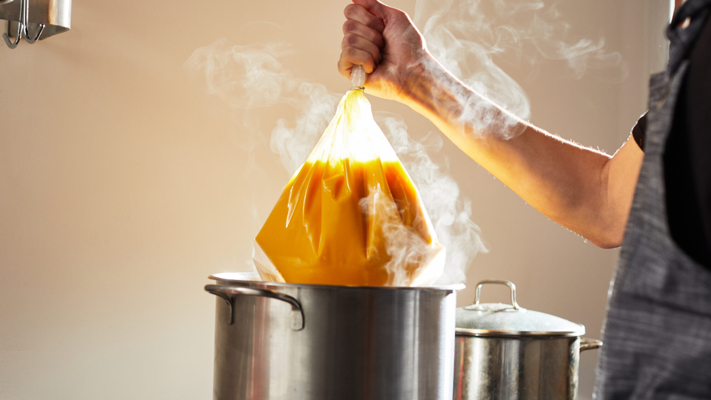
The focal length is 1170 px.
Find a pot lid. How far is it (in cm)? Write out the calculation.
Pixel: (510, 318)
Edge pixels: (457, 311), (584, 329)
Size in pixels = √((584 - 457)² + (329 - 311)²) = 128 px
Physical size ≈ 17.4 cm
Distance from the camera = focal length · physical size / size in pixels = 1170 · 17.4 / 128 = 159.0 cm
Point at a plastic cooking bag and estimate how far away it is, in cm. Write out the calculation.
Pixel: (350, 212)
Edge pixels: (348, 285), (357, 68)
Size in pixels = √((357 - 348)² + (285 - 68)²) = 217 px
Physical size ≈ 23.6 cm
Distance from the camera = focal length · physical size / size in pixels = 1170 · 23.6 / 217 = 127.2 cm
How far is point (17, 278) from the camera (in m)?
1.50
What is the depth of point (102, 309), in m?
1.56
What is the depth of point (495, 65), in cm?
185.3
